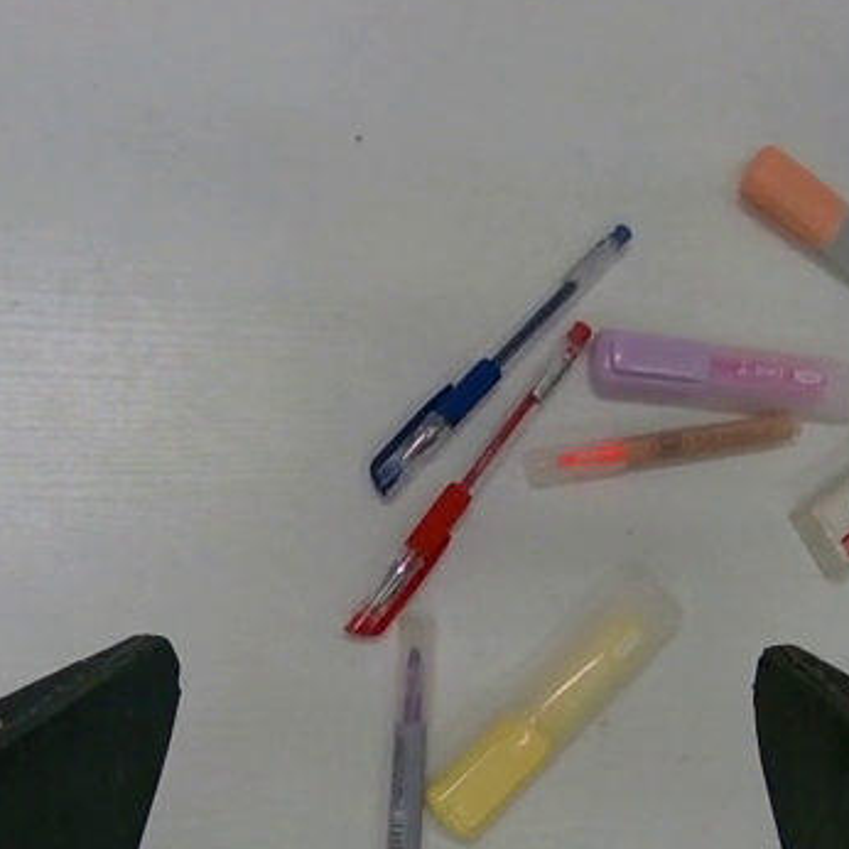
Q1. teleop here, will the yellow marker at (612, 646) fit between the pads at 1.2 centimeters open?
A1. no

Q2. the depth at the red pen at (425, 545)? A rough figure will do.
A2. about 34 centimeters

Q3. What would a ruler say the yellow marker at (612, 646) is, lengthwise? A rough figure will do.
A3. about 12 centimeters

